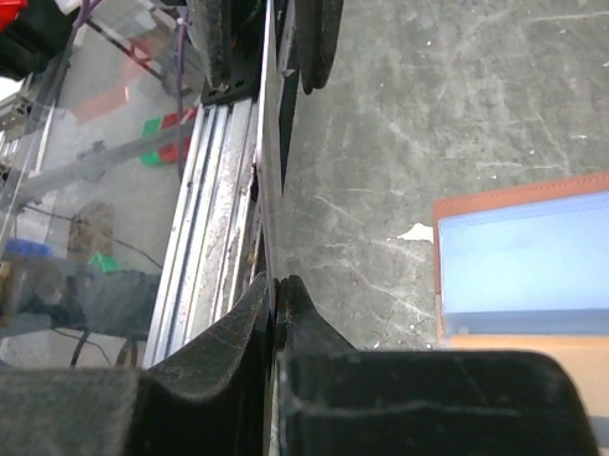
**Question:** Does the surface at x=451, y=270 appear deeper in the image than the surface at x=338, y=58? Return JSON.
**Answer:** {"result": false}

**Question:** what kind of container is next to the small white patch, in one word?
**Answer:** box

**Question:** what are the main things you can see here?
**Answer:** black gripper jaws, a scuffed grey surface, a tan-rimmed box with a pale blue inside, a silver metal rail, and some red and green items behind a see-through panel.

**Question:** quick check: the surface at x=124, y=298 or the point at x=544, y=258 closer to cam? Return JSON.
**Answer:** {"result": "point at x=544, y=258"}

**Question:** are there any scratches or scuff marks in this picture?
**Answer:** yes, there are

